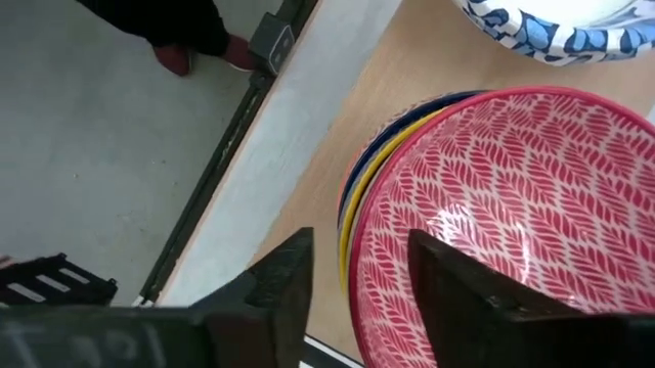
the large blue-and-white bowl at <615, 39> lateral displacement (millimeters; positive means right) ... +146
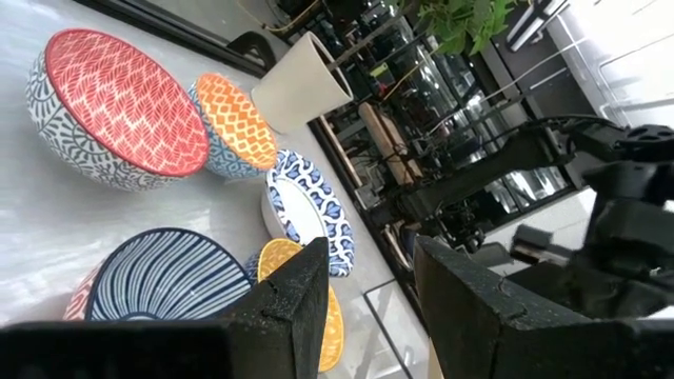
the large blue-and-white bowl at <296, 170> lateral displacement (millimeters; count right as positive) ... -75
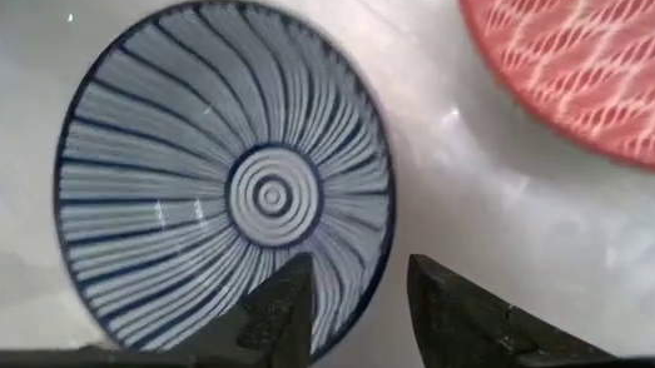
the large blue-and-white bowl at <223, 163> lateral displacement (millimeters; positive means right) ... -54
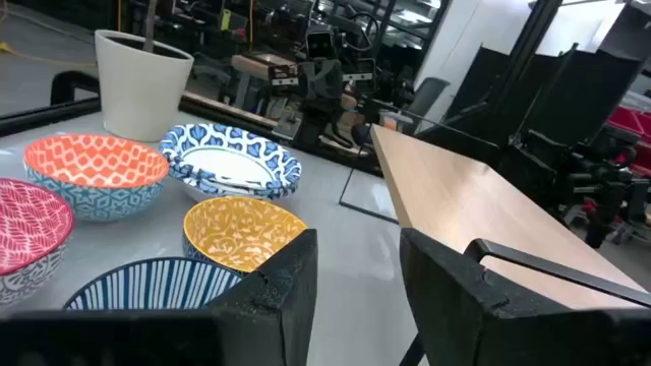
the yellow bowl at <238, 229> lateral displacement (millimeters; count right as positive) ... -107
